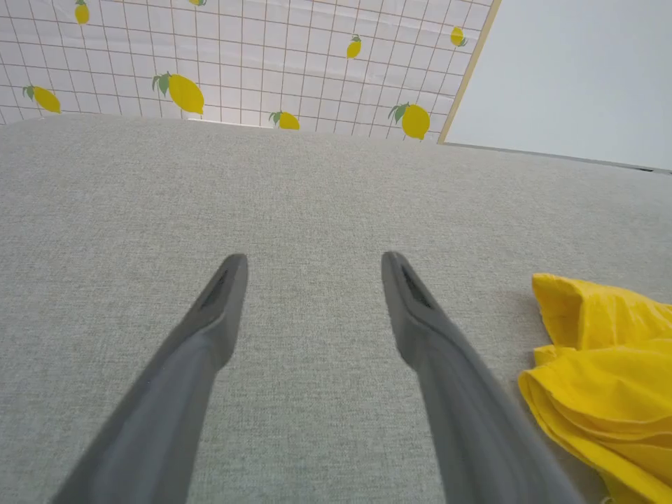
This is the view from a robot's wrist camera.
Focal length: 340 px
Operator: Please tell me the depth of the spot at 562,126 as seen from the camera. In centimeters, please.
Robot: 118.3
Operator: The lemon-print wall at 190,56 — depth (centimeters)?
Robot: 71.9
Operator: Find the distance between the garment at 648,383 and the camera. In centimeters, please.
Robot: 17.2
Operator: am i right that the spot at 476,376 is further from camera than the spot at 487,140
Yes or no?
Robot: No
Operator: Estimate how far from the lens the spot at 82,266 is. In centimeters, please.
Robot: 18.9
